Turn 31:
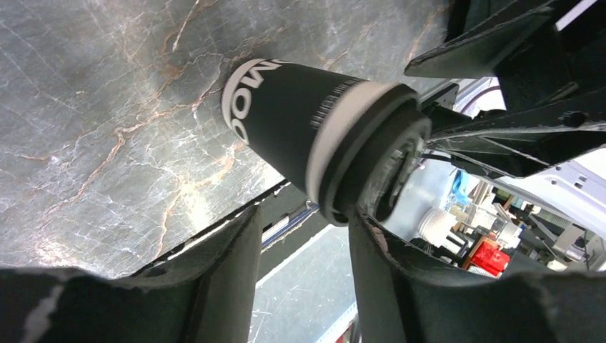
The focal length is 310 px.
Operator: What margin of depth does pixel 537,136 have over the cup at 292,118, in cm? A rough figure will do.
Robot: Roughly 3 cm farther from the camera.
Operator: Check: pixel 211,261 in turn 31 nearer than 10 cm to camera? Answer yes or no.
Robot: yes
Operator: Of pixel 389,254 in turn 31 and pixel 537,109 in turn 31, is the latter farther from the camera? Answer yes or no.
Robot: yes
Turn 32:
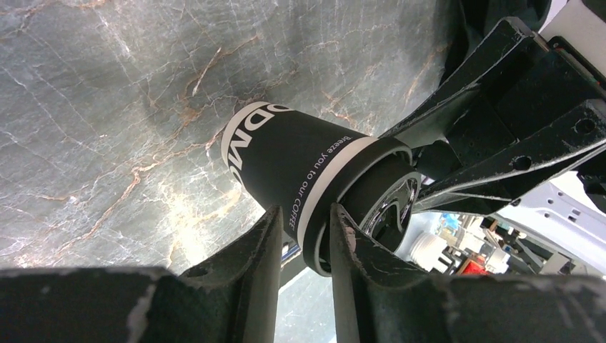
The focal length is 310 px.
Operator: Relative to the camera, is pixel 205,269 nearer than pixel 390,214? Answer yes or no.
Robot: yes
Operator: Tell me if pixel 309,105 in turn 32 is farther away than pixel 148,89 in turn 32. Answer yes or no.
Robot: yes
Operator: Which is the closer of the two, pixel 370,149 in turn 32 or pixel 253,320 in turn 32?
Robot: It looks like pixel 253,320 in turn 32 is nearer.
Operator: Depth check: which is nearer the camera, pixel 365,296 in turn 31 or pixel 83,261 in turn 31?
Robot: Pixel 365,296 in turn 31, by the look of it.
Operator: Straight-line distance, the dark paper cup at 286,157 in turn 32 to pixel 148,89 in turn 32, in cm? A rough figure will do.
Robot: Somewhere around 8 cm.
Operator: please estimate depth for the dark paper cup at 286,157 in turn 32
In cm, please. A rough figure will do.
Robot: It's about 17 cm away.
